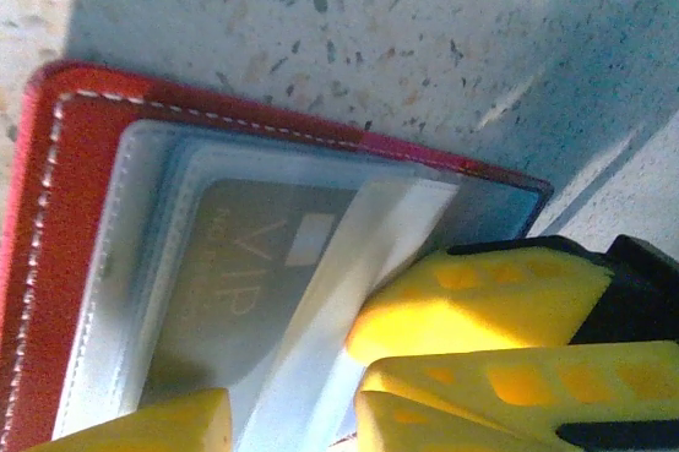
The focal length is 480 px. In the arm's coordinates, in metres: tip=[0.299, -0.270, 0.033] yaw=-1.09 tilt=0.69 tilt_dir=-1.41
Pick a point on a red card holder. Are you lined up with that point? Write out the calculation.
Red card holder: at (81, 105)
Where the gripper would land if lowered vertically: (255, 369)
Gap right in the picture ≈ -0.018 m
Gap up in the picture ≈ 0.062 m
Picture right, in the arm's axes = (cos(yaw), sin(yaw)) = (cos(-1.09), sin(-1.09)) = (0.462, -0.887)
Picture up, in the arm's axes = (-sin(yaw), cos(yaw)) = (0.887, 0.462)
Move = gap right * picture right + gap up * picture up = -0.018 * (0.462, -0.887) + 0.062 * (0.887, 0.462) = (0.047, 0.045) m
New position = tip + move = (0.299, -0.270) + (0.047, 0.045) = (0.346, -0.225) m
Length of the move = sqrt(0.047^2 + 0.045^2) = 0.065 m
Lined up (within 0.02 m)? 0.065 >= 0.02, so no
